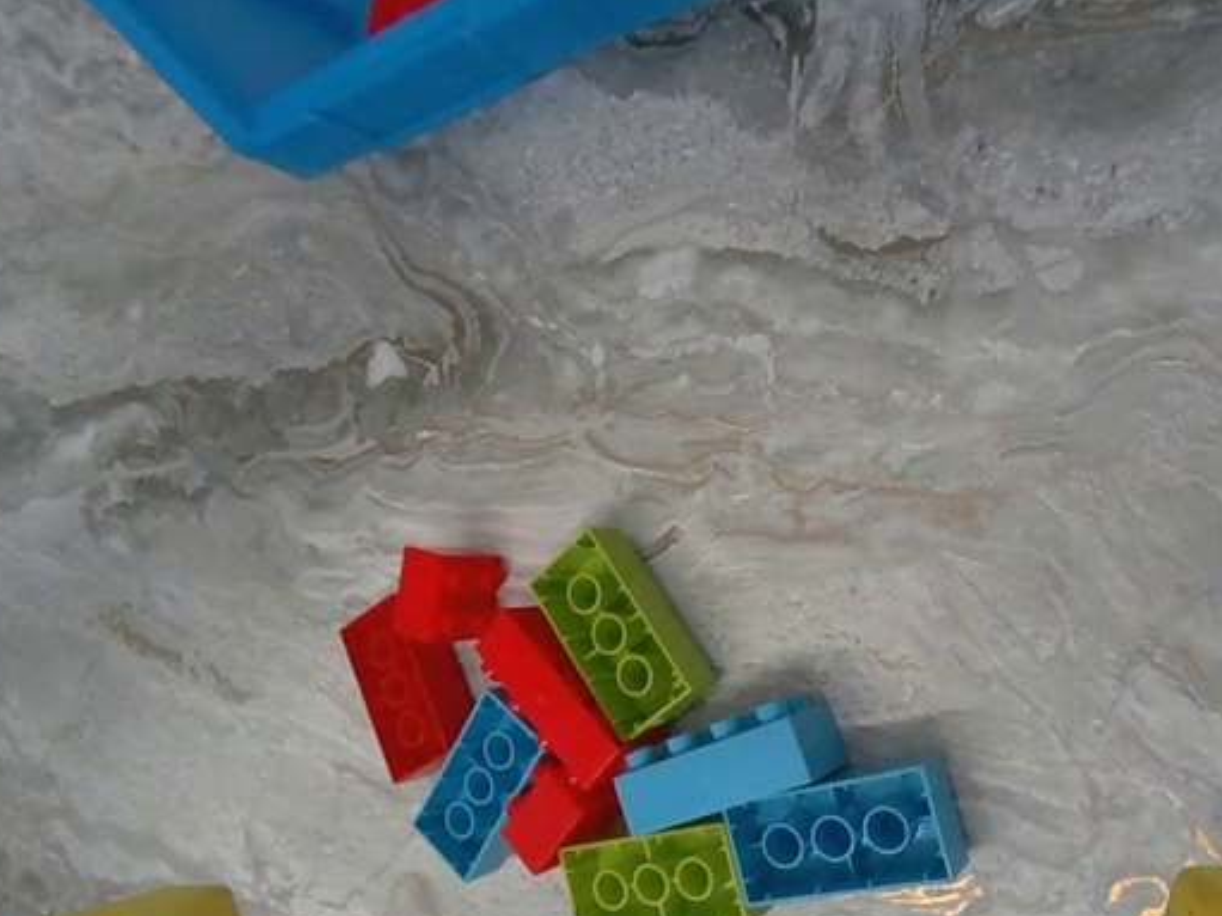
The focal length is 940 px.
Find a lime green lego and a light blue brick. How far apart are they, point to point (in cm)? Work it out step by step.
Lime green lego: pixel (630, 644), depth ~ 30.1 cm
Light blue brick: pixel (778, 747), depth ~ 26.1 cm
Offset across the image ~ 5.1 cm
Depth offset = 30.1 - 26.1 = 4.0 cm
Distance = sqrt(offset across the image**2 + depth offset**2) = sqrt(5.1**2 + 4.0**2) = 6.5 cm
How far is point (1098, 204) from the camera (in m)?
0.249
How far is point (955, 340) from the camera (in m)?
0.268
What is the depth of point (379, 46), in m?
0.300
